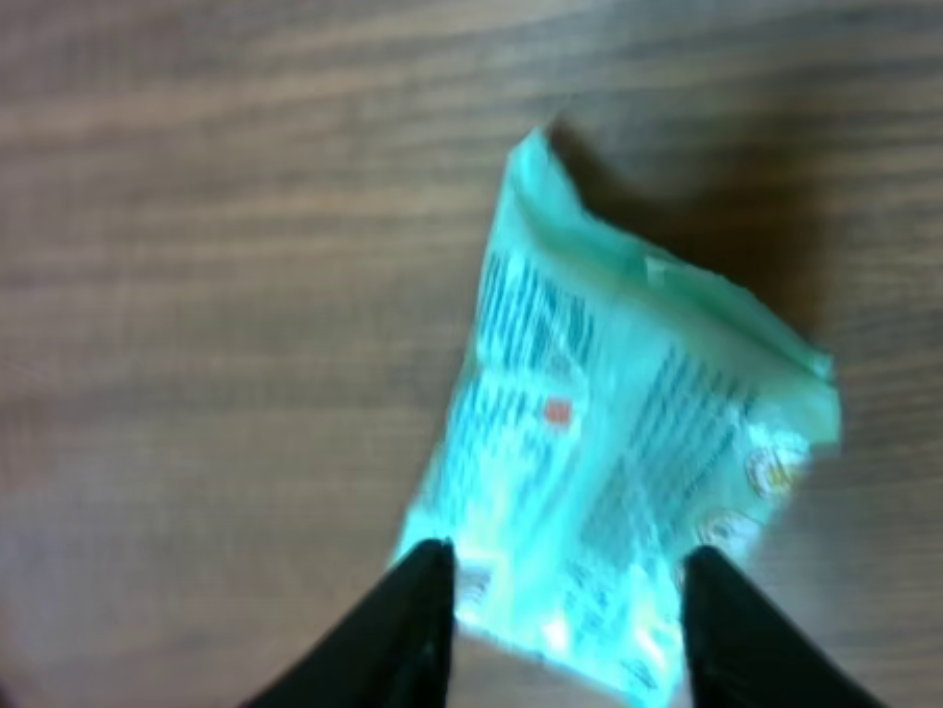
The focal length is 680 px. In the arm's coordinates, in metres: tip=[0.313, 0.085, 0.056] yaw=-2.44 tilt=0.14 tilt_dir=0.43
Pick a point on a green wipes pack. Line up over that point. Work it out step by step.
Green wipes pack: at (644, 413)
Where the gripper would land: (598, 452)
Gap right in the picture ≈ 0.008 m
Gap up in the picture ≈ 0.009 m
Picture right, in the arm's axes = (cos(yaw), sin(yaw)) = (cos(-2.44), sin(-2.44)) = (-0.764, -0.645)
Picture up, in the arm's axes = (-sin(yaw), cos(yaw)) = (0.645, -0.764)
Move = gap right · picture right + gap up · picture up = 0.008 · (-0.764, -0.645) + 0.009 · (0.645, -0.764) = (0.000, -0.012) m
Target = tip + move = (0.313, 0.085) + (0.000, -0.012) = (0.313, 0.073) m
Distance to move = √(0.000² + (-0.012)²) = 0.012 m
Lined up before the move (within 0.02 m)? 0.012 < 0.02, so yes
